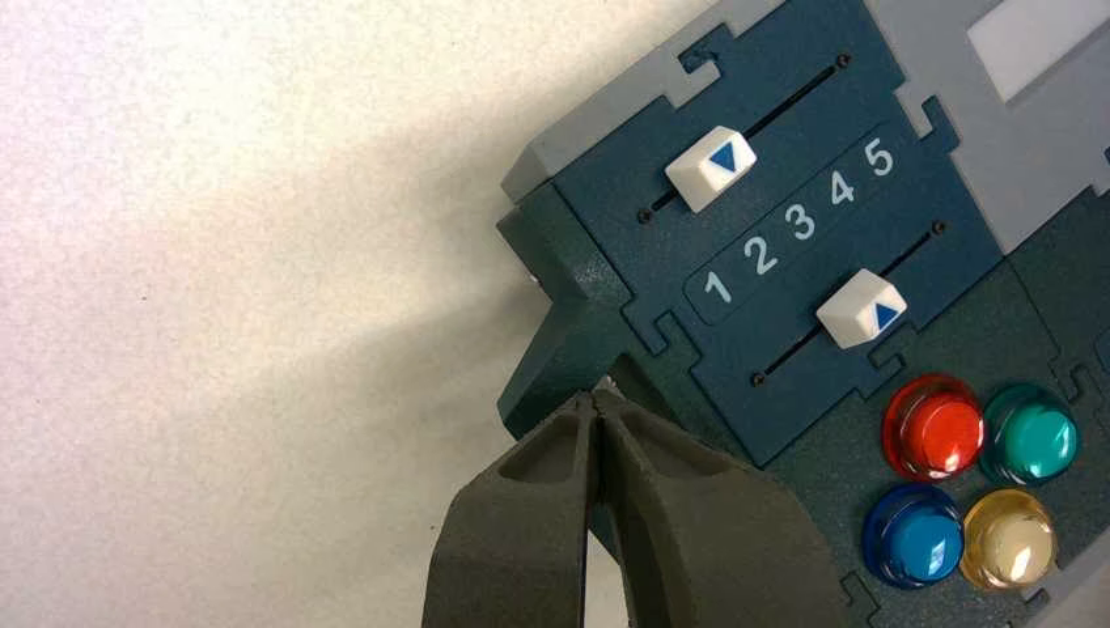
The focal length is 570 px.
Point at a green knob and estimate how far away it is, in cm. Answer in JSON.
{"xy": [1030, 450], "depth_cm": 16.0}
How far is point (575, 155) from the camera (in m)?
0.14
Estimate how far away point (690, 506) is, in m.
0.08
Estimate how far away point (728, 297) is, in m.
0.14
